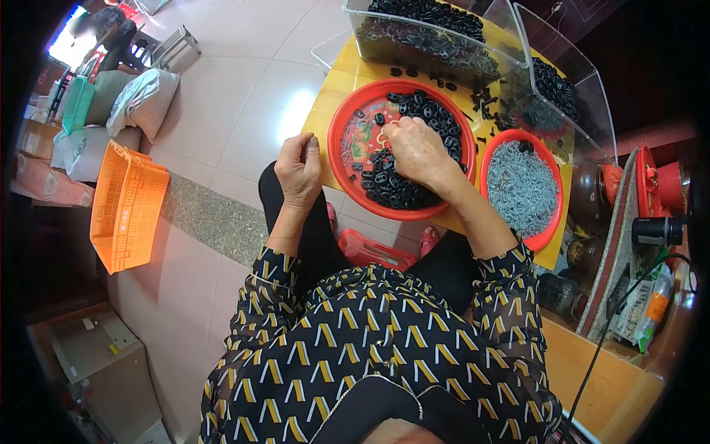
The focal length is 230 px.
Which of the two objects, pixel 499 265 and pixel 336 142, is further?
pixel 336 142

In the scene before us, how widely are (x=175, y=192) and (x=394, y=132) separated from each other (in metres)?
1.22

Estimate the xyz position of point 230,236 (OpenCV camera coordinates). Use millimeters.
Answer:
(-562, 71, 884)

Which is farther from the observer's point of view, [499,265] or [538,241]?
[538,241]

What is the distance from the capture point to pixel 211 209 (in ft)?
2.95

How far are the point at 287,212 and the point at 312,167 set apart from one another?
0.255ft

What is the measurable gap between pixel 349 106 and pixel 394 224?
0.62 metres

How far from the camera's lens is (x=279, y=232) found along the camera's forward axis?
1.077 feet

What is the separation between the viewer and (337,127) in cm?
34.2

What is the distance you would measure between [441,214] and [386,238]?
0.55m

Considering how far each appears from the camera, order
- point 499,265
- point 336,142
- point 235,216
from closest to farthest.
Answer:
point 499,265 < point 336,142 < point 235,216

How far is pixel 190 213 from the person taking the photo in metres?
0.91

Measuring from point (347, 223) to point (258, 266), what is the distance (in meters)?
0.58

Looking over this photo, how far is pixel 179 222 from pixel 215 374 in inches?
42.55

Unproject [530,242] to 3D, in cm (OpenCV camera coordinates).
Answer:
(34.0, 4.5, 35.4)

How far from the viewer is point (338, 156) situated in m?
0.35

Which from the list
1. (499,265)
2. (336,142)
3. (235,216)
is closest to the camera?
(499,265)

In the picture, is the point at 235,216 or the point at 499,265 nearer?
the point at 499,265

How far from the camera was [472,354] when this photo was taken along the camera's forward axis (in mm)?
169

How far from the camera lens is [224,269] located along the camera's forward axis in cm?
88.7

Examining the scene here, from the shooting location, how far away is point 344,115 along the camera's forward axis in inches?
13.58

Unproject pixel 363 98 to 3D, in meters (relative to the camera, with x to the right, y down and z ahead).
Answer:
(0.008, -0.209, 0.352)

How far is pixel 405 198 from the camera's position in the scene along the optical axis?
1.132 feet
